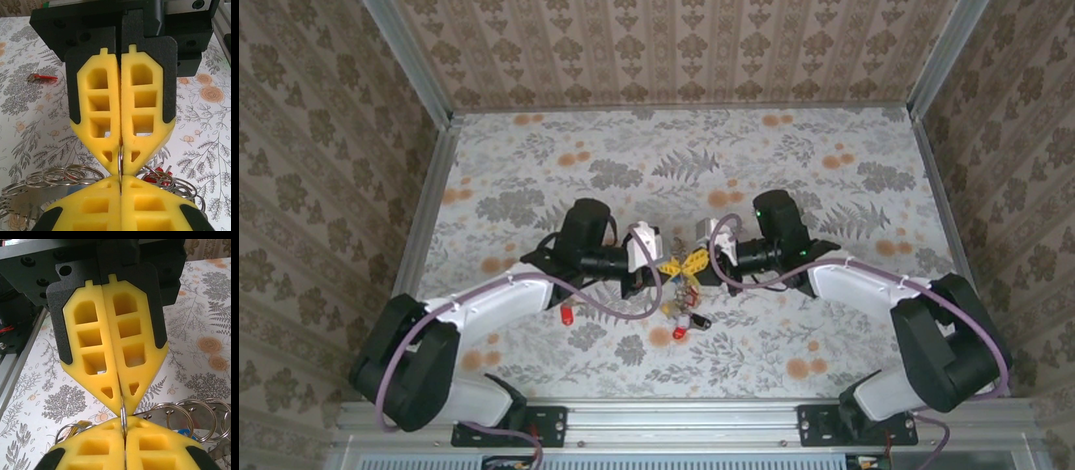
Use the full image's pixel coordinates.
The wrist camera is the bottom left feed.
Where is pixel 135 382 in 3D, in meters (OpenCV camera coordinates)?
(0.009, 0.013, 0.087)

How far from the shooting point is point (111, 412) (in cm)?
25.0

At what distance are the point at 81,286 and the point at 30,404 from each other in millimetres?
239

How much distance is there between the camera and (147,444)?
7.1 cm

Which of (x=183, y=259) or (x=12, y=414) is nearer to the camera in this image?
(x=183, y=259)

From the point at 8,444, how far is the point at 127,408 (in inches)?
8.79

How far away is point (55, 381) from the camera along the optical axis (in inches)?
11.72

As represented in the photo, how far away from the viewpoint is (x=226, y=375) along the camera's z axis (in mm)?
266

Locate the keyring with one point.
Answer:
(123,414)

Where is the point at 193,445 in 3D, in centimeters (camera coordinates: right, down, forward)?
(2.6, 3.1, 6.2)

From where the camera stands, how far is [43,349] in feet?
1.156

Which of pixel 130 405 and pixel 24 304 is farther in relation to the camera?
pixel 24 304

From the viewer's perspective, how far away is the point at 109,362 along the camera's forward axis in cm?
8.7

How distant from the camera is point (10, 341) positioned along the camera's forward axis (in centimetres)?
36.4

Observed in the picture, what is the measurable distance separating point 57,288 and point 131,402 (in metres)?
0.063

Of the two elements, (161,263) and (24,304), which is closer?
(161,263)

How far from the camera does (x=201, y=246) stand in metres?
0.596

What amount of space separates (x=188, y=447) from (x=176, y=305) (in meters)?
0.382
